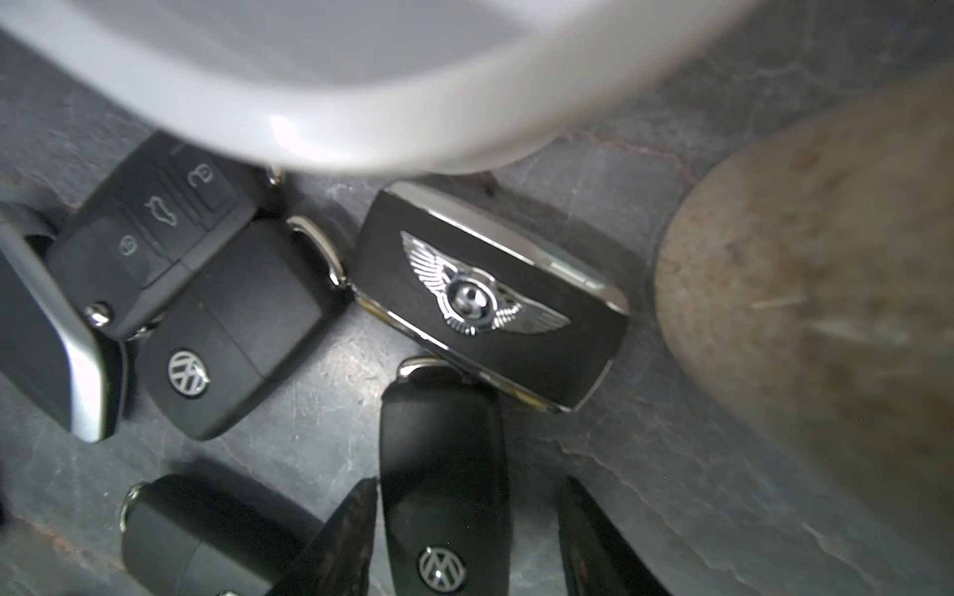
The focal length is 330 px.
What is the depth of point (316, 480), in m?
0.110
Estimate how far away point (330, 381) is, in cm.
10.5
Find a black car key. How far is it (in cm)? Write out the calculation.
Pixel: (445, 489)
Edge pixels: (381, 482), (506, 472)
Size in the image = √((506 − 381)² + (482 − 472)²) = 125 px
Real size ≈ 3.3 cm
Depth = focal length × real size / size in the image = 330 × 3.3 / 125 = 8.7 cm
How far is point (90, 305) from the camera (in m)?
0.093
